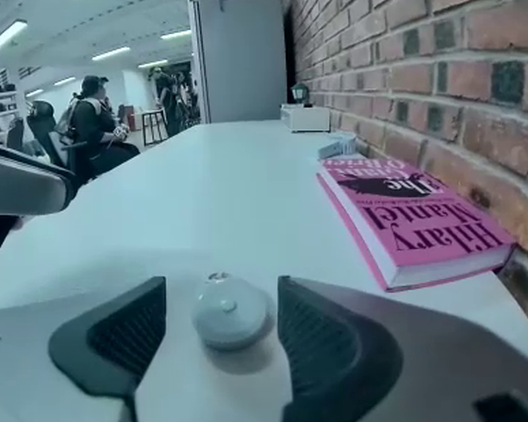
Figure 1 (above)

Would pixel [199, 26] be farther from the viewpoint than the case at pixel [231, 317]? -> yes
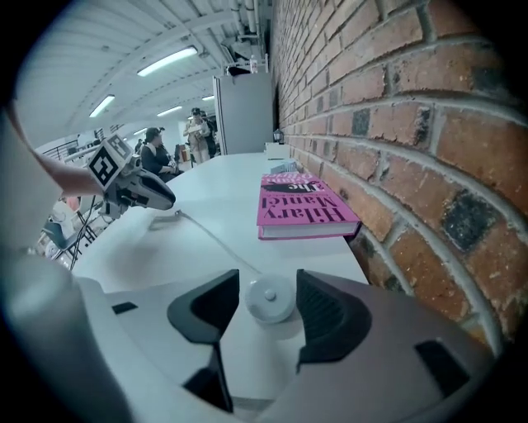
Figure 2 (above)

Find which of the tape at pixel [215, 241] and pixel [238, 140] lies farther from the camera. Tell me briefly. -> Pixel [238, 140], by depth.
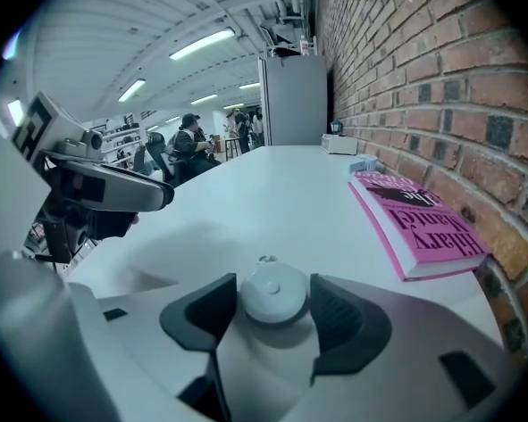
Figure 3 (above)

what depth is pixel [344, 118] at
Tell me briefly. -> I'd say 26.0 inches.
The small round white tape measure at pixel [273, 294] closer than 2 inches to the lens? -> no
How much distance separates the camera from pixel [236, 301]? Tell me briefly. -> I'd say 4.1 inches.
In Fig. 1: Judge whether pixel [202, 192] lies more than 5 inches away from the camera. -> yes
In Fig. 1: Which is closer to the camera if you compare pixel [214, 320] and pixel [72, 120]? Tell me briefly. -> It looks like pixel [214, 320] is nearer.
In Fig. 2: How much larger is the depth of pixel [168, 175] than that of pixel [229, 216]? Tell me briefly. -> Just about 42.0 inches.
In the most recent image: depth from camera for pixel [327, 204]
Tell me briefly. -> 8.0 inches or so.
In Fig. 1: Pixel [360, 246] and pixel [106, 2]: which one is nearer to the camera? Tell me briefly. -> Pixel [360, 246] is closer.
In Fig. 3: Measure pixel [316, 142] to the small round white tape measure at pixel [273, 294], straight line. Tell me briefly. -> I get 47.6 inches.
